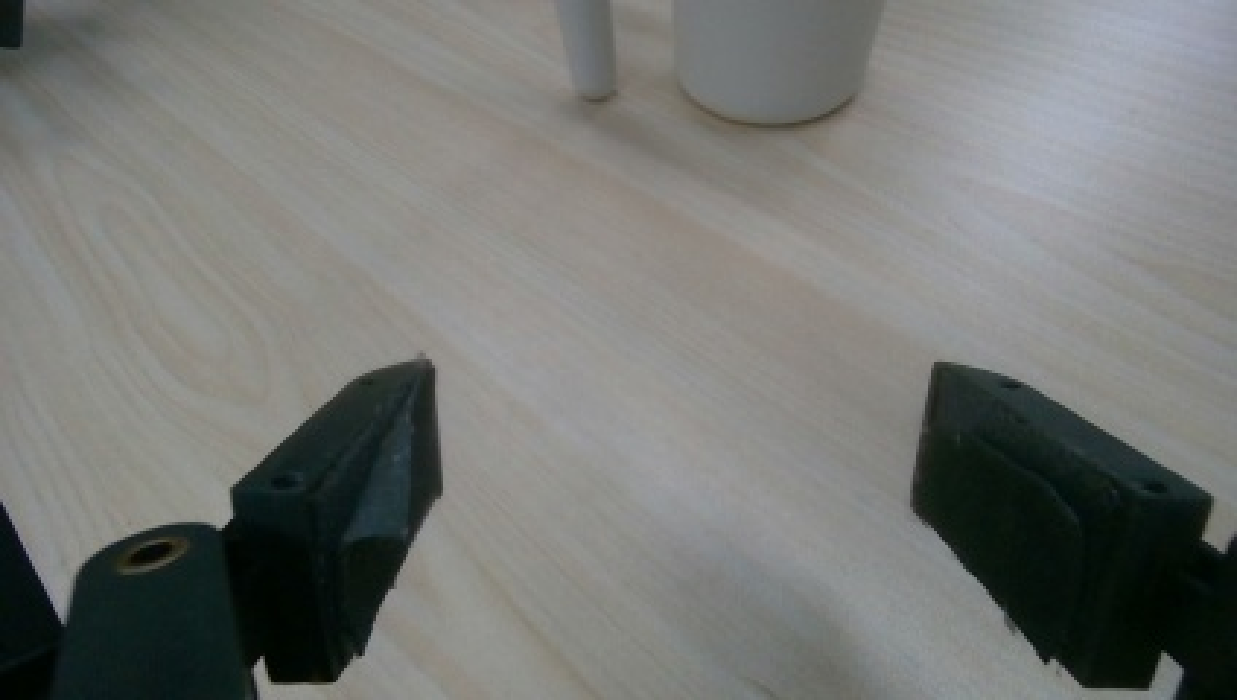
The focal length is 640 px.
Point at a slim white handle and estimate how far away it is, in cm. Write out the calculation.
Location: (590, 77)
Edges: (568, 51), (614, 45)
Span in pixels = √((614 - 568)² + (51 - 45)²) = 46 px
Real span ≈ 1.7 cm
Depth = focal length · real span / span in pixels = 640 · 1.7 / 46 = 23.7 cm
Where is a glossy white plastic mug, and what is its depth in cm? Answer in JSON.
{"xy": [771, 53], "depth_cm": 20.0}
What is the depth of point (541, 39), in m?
0.27
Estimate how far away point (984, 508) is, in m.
0.08
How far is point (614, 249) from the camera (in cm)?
19.9
